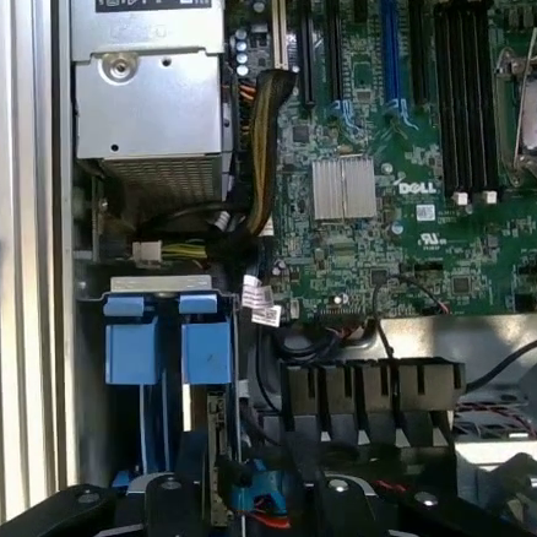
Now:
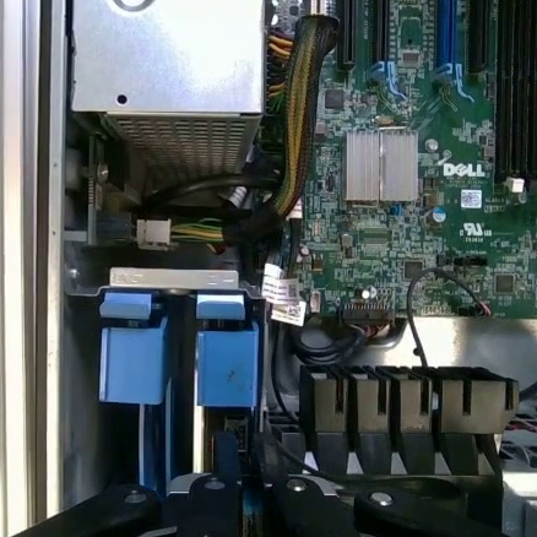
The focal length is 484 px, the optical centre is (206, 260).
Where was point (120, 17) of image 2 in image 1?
[112, 87]
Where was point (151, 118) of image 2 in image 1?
[137, 160]
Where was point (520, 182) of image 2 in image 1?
[464, 195]
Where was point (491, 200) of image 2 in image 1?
[443, 213]
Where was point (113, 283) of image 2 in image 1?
[113, 289]
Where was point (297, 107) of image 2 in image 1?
[260, 144]
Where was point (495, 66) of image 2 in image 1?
[437, 99]
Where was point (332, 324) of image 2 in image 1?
[311, 328]
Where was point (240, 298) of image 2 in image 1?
[214, 296]
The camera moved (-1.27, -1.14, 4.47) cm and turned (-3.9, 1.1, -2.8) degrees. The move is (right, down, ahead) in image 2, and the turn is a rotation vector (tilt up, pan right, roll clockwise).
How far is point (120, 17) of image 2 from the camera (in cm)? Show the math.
Match in image 1: (112, 87)
Lens distortion: small
With the camera's turn undone = (112, 87) rotated by (3.9, -1.1, 2.8) degrees = (109, 43)
Shift in y = 43 - 17 = 26 px
Pixels from centre = 43 - 260 = -217 px
Depth = (focal length * move down - pixels from centre * move ahead) / shift = (484 * (-1.14) - (-217) * 4.47) / 26 = (-551.76 - (-969.99)) / 26 = 418.23 / 26 = 16.1 cm
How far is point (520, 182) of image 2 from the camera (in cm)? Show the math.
Match in image 1: (464, 195)
Lens distortion: small
With the camera's turn undone = (464, 195) rotated by (3.9, -1.1, 2.8) degrees = (458, 174)
Shift in x = 458 - 520 = -62 px
Pixels from centre = 458 - 206 = 252 px
Depth = (focal length * move right - pixels from centre * move ahead) / shift = (484 * (-1.27) - 252 * 4.47) / (-62) = (-614.68 - 1126.44) / (-62) = -1741.12 / (-62) = 28.1 cm
